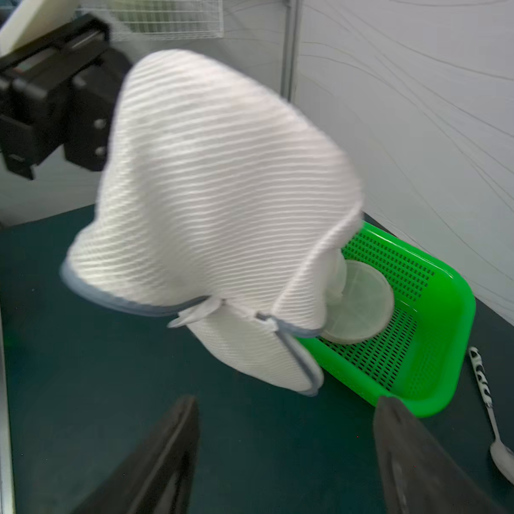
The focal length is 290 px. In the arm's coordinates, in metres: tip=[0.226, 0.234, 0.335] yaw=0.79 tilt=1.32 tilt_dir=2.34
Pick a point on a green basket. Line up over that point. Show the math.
Green basket: at (405, 365)
Where the gripper would land: below the picture
Offset right in the picture ≈ 0.228 m
Offset up in the picture ≈ 0.203 m
Picture right, in the arm's axes = (cos(yaw), sin(yaw)) = (cos(0.79), sin(0.79)) = (0.704, 0.710)
Picture up, in the arm's axes = (-sin(yaw), cos(yaw)) = (-0.710, 0.704)
Move = offset right × picture right + offset up × picture up = 0.228 × (0.704, 0.710) + 0.203 × (-0.710, 0.704) = (0.016, 0.305) m
Target = tip + move = (0.226, 0.234) + (0.016, 0.305) = (0.242, 0.539) m
Length of the move = √(0.016² + 0.305²) = 0.305 m
Lined up already (within 0.02 m)? 0.305 ≥ 0.02, so no
